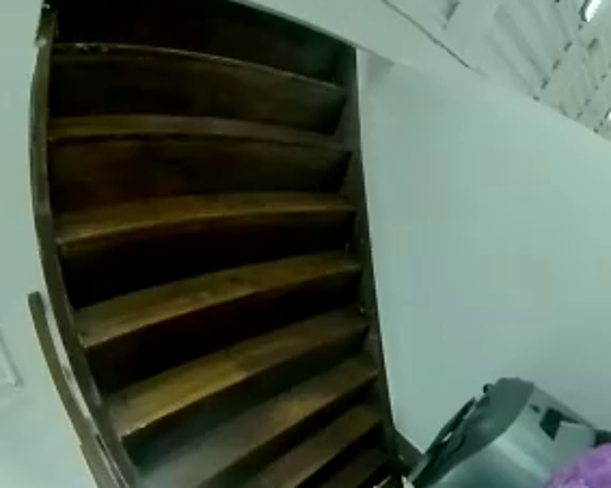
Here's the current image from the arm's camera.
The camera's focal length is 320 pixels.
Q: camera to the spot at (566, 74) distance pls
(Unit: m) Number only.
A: 2.81
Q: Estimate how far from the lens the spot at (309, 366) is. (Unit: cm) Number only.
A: 141
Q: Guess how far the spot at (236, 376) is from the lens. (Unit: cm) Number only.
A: 115
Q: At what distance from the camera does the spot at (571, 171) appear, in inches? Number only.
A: 40
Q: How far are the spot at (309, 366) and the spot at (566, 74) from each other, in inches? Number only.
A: 154
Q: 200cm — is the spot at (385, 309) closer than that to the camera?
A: Yes.
